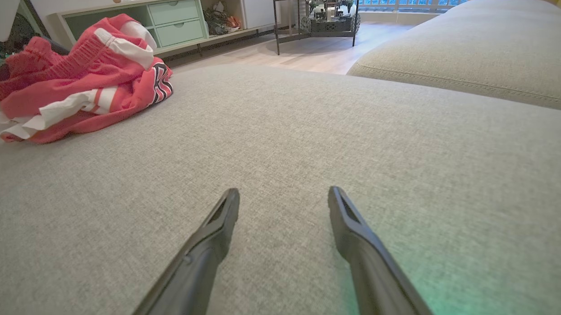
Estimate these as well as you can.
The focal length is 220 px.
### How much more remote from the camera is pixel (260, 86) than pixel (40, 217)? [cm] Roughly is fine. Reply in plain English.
That's about 14 centimetres.

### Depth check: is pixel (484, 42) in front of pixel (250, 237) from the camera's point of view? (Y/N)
N

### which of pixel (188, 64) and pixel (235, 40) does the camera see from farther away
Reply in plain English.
It would be pixel (235, 40).

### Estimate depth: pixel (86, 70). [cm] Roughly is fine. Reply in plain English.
That's 23 centimetres.

